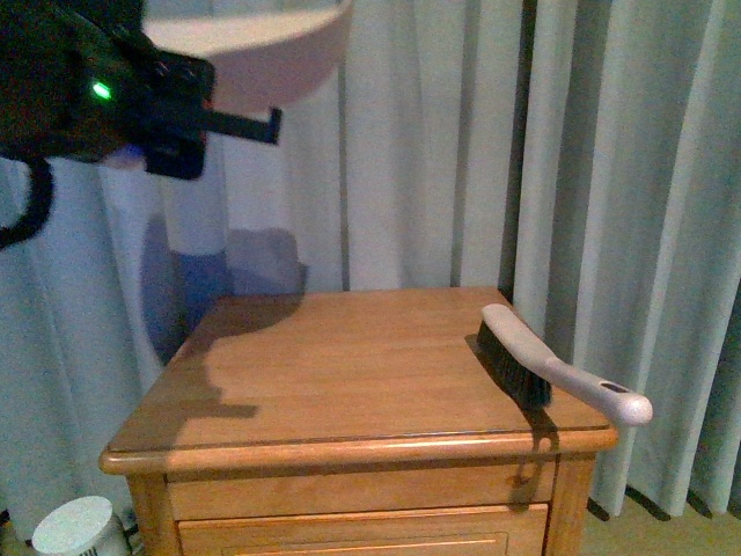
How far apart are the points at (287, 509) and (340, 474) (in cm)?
6.3
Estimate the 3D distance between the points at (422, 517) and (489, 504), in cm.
6.9
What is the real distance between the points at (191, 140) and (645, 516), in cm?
114.4
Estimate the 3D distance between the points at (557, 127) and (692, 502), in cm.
76.8
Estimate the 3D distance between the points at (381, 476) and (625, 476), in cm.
73.6
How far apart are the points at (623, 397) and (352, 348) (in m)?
0.36
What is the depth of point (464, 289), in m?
0.82
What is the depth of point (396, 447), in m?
0.44
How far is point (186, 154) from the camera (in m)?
0.23
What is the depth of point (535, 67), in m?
0.68
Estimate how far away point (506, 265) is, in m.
0.76
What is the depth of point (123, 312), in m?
0.83
